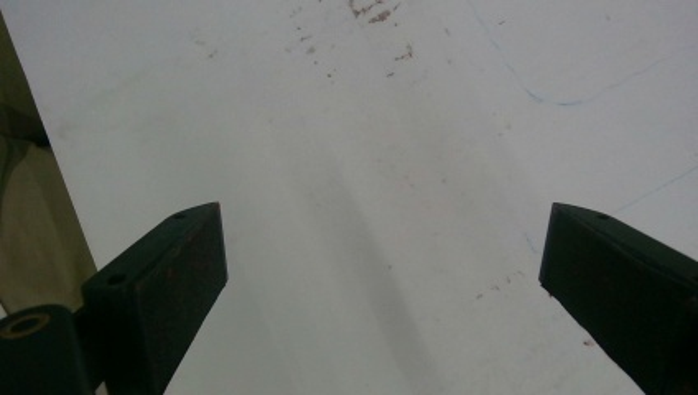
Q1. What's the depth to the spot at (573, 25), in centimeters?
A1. 24.7 cm.

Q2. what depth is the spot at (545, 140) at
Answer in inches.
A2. 9.1 in.

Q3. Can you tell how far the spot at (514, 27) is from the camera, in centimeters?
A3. 24.7 cm.

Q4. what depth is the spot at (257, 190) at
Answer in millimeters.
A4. 229 mm.

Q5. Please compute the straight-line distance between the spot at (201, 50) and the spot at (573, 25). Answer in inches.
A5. 10.2 in.

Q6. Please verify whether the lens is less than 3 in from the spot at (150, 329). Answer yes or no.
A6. Yes.

